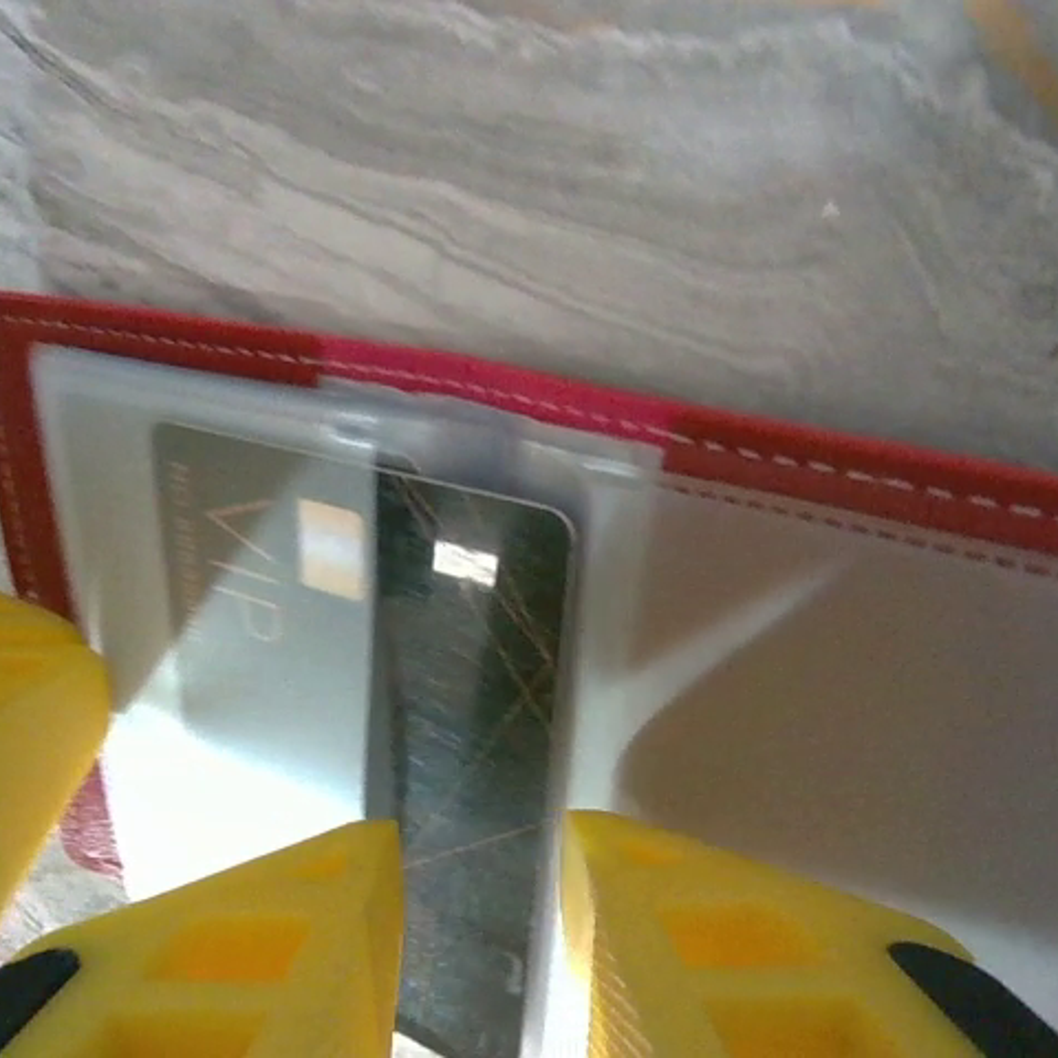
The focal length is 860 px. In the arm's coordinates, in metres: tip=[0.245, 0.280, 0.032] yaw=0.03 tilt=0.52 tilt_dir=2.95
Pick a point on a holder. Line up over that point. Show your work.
Holder: pixel (867, 463)
Going straight down, the gripper lands at: (528, 796)
Offset right in the image ≈ 0.032 m
Offset up in the image ≈ 0.044 m
Image right, in the arm's axes = (cos(yaw), sin(yaw)) = (cos(0.03), sin(0.03)) = (1.000, 0.030)
Image up, in the arm's axes = (-sin(yaw), cos(yaw)) = (-0.030, 1.000)
Move = offset right * image right + offset up * image up = 0.032 * (1.000, 0.030) + 0.044 * (-0.030, 1.000) = (0.031, 0.045) m
Goal = tip + move = (0.245, 0.280) + (0.031, 0.045) = (0.276, 0.325) m
Distance to move = sqrt(0.031^2 + 0.045^2) = 0.055 m
Lined up before the move (within 0.02 m)? 0.055 >= 0.02, so no
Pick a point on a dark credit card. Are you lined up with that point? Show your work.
Dark credit card: pixel (470, 664)
Going straight down, the gripper lands at: (528, 796)
Offset right in the image ≈ -0.007 m
Offset up in the image ≈ 0.016 m
Image right, in the arm's axes = (cos(yaw), sin(yaw)) = (cos(0.03), sin(0.03)) = (1.000, 0.030)
Image up, in the arm's axes = (-sin(yaw), cos(yaw)) = (-0.030, 1.000)
Move = offset right * image right + offset up * image up = -0.007 * (1.000, 0.030) + 0.016 * (-0.030, 1.000) = (-0.007, 0.016) m
Goal = tip + move = (0.245, 0.280) + (-0.007, 0.016) = (0.238, 0.296) m
Distance to move = sqrt((-0.007)^2 + 0.016^2) = 0.017 m
Lined up (within 0.02 m)? 0.017 < 0.02, so yes
